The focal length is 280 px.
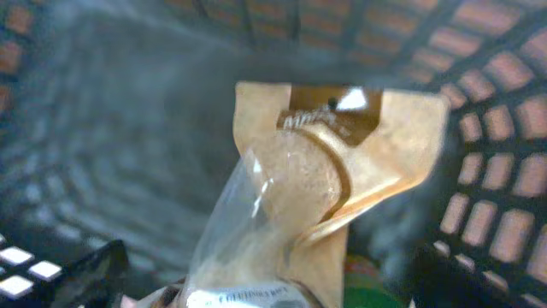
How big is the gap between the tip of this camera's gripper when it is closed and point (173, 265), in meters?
0.175

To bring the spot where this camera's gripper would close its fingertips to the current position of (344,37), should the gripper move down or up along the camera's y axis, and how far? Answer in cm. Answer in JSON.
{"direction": "up", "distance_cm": 11.1}

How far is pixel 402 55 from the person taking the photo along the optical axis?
0.184 metres

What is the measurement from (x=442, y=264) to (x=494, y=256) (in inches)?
4.28

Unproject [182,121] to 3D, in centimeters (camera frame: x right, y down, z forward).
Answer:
(-7.4, -2.6, 23.3)

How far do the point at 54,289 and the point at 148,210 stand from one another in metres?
0.185

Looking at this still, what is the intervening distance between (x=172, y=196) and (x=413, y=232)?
0.646 ft

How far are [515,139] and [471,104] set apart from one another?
0.033 metres

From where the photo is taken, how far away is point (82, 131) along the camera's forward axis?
9.56 inches

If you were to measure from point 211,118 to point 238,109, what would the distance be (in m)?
0.025

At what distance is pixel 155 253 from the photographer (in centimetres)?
23.7

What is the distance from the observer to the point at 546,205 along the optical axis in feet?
0.433

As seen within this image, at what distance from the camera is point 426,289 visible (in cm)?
8.4

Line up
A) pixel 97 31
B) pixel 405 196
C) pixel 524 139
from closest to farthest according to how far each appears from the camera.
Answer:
pixel 524 139 < pixel 405 196 < pixel 97 31

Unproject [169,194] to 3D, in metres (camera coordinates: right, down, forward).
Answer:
(-0.086, 0.035, 0.236)

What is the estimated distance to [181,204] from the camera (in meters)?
0.235

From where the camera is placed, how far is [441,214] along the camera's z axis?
7.88 inches

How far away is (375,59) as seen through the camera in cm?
20.0

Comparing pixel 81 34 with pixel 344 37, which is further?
pixel 81 34

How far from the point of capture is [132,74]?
23.5cm

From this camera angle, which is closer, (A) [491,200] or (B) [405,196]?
(A) [491,200]

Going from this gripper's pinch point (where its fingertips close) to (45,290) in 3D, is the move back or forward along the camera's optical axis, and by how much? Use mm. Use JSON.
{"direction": "back", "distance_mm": 33}

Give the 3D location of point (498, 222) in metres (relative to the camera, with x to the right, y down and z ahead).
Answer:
(0.128, 0.039, 0.154)

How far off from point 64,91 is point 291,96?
198 mm

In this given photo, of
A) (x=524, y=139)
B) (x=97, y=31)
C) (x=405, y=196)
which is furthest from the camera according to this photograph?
(x=97, y=31)

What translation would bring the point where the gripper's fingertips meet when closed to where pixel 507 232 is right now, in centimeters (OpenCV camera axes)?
(12.7, 0.8, 5.2)
